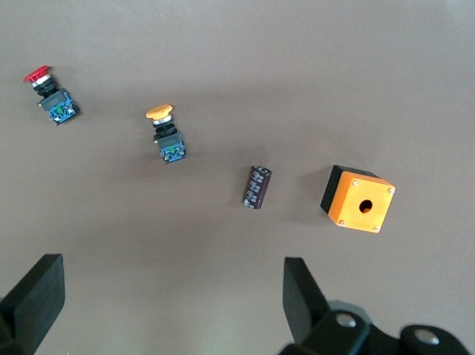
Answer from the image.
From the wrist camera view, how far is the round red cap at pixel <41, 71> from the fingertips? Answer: 420 millimeters
